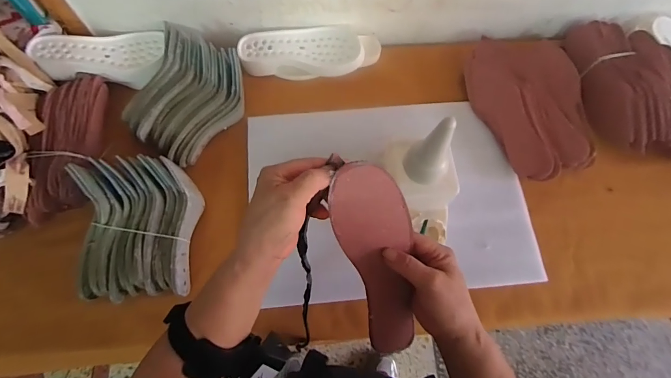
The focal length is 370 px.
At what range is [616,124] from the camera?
0.693 m

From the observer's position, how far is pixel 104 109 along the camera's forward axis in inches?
28.64

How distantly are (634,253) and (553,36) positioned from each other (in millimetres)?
490

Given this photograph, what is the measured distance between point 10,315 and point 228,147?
493mm

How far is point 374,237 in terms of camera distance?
370 mm

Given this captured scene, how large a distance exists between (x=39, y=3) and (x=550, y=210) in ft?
3.325

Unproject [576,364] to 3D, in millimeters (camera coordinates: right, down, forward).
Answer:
(787, 572, 1217)

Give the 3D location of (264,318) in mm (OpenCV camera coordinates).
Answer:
(-119, 215, 620)

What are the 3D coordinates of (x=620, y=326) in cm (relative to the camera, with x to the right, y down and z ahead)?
(96.8, 46.8, 126.7)

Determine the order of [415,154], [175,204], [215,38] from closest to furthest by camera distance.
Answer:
[415,154], [175,204], [215,38]

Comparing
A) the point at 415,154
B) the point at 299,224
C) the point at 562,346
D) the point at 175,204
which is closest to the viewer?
the point at 299,224

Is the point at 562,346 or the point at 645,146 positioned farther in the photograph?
the point at 562,346

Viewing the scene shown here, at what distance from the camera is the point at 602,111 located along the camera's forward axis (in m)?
0.705

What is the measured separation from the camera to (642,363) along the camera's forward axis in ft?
3.973

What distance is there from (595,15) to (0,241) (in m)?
1.233

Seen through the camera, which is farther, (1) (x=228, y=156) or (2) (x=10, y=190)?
(1) (x=228, y=156)

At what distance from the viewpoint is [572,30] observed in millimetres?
800

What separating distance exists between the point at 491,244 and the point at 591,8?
55.1cm

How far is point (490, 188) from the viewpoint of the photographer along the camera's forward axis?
67.8cm

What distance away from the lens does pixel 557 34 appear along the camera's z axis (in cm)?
83.0

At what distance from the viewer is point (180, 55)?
71.6cm

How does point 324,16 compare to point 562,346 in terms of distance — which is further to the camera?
point 562,346

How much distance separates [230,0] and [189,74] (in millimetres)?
161
